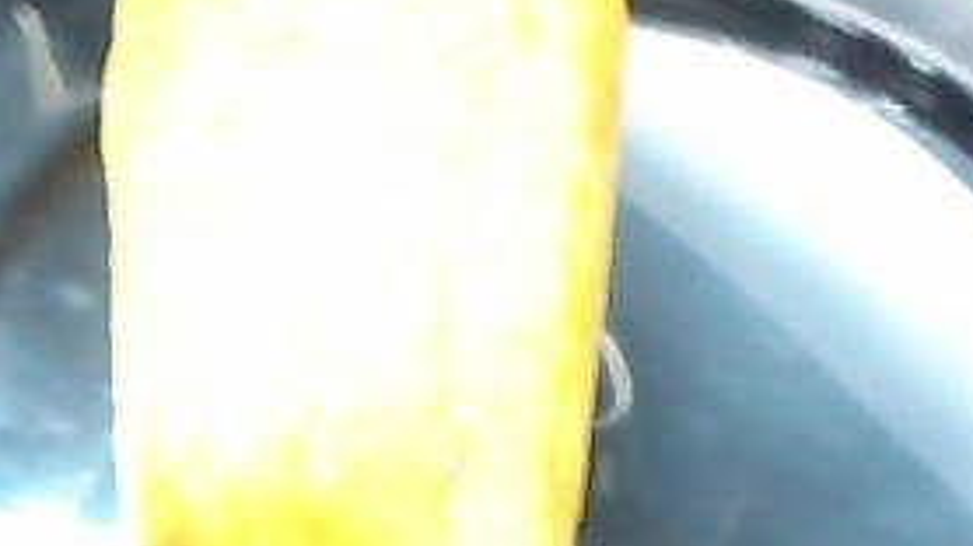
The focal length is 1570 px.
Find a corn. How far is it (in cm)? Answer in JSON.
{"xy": [362, 474], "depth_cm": 10.3}
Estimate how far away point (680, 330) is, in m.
0.176
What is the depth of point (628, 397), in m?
0.177
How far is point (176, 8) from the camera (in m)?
0.111
